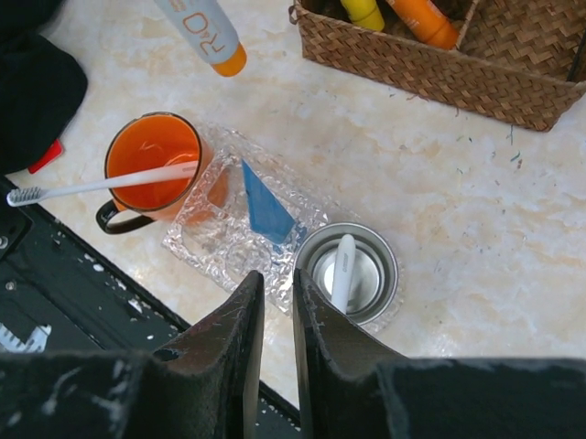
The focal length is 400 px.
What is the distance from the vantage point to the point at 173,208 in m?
0.329

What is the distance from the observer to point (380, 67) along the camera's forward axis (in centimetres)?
38.3

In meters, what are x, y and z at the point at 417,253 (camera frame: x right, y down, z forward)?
(0.116, 0.032, 0.374)

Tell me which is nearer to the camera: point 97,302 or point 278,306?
point 278,306

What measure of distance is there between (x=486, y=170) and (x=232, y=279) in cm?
26.0

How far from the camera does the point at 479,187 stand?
0.377m

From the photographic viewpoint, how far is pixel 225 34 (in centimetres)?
26.1

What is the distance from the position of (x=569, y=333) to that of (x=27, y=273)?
53.7 cm

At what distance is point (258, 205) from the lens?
0.267 meters

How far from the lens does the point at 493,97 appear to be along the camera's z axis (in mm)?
353

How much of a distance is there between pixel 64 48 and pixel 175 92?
0.167 metres

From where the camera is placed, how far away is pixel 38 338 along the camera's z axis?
1.326ft

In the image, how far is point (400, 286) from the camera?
370 mm

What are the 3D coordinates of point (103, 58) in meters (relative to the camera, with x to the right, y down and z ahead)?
(-0.227, -0.192, 0.469)

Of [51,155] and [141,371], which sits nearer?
[141,371]

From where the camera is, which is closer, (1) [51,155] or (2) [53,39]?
(1) [51,155]

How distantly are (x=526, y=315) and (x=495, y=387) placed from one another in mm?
377

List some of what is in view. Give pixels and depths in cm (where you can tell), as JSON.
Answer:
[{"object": "yellow tube", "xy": [363, 11]}, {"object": "orange tube", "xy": [427, 20], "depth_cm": 37.4}, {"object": "round orange mug", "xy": [137, 150], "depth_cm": 36.4}, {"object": "steel cup", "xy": [367, 276], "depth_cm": 30.2}, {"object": "brown wicker divided basket", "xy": [468, 69], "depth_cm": 33.1}, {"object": "slim white toothbrush", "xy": [102, 183], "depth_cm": 32.5}]
